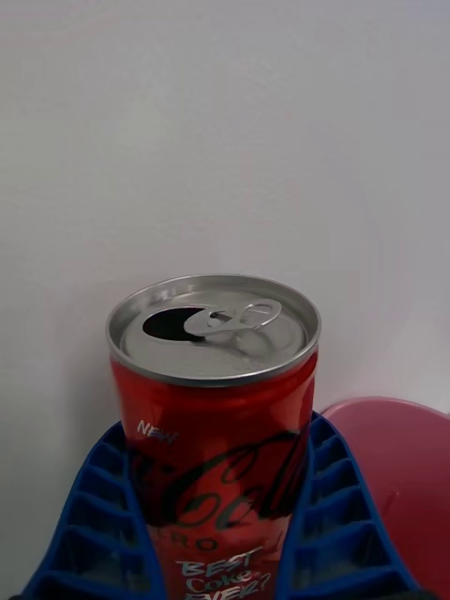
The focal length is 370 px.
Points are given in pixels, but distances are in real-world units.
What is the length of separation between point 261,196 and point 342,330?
13.4 centimetres

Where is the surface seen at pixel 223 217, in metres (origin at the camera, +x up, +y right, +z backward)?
(0.038, 0.000, -0.165)

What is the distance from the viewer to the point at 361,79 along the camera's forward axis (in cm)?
17.9

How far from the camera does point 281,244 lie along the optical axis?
0.192m

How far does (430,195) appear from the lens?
0.257 m

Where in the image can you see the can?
(214,422)

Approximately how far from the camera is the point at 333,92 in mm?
172

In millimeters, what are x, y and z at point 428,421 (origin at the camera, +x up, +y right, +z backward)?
(-103, 177, -314)

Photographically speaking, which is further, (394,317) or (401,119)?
(394,317)

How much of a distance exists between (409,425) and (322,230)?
215 mm

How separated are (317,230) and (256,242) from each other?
0.044 metres

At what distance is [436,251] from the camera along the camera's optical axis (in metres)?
0.292

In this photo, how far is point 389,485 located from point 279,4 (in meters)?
0.367

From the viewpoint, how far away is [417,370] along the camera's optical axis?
36.4 centimetres

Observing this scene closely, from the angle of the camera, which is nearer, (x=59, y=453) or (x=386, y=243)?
(x=59, y=453)

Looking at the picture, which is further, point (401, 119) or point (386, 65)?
point (401, 119)

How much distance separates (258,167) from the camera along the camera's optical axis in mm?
164

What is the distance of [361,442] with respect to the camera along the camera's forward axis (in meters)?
0.323
